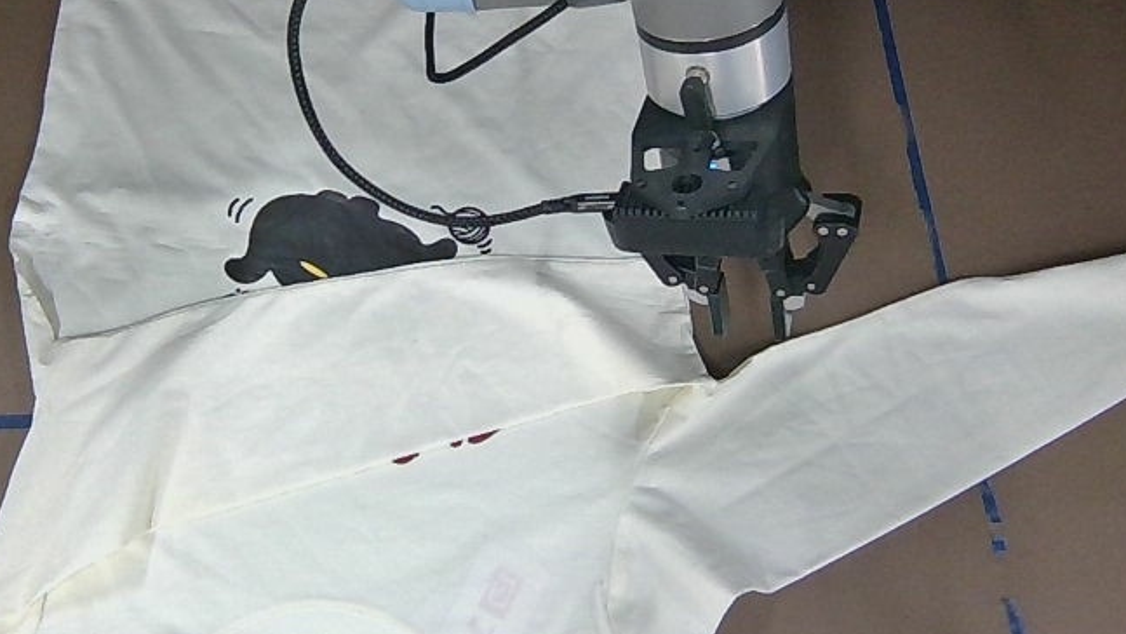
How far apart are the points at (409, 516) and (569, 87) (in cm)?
35.7
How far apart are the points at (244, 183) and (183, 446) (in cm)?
20.2
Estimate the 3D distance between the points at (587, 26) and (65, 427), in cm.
49.7
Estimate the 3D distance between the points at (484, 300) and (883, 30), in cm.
40.8
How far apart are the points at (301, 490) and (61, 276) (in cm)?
23.6
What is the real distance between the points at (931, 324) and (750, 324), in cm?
13.2
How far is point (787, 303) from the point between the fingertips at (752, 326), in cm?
3.9
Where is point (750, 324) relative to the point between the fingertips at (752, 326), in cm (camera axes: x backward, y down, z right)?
-13.0, 0.7, 2.8
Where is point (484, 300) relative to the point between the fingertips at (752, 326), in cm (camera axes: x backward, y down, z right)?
-11.5, -1.2, -16.7
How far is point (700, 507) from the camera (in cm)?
81.0
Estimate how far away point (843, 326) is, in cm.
87.5
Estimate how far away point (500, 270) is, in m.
0.868
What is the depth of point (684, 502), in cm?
80.9
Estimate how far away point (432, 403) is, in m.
0.834
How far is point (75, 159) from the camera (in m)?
0.897
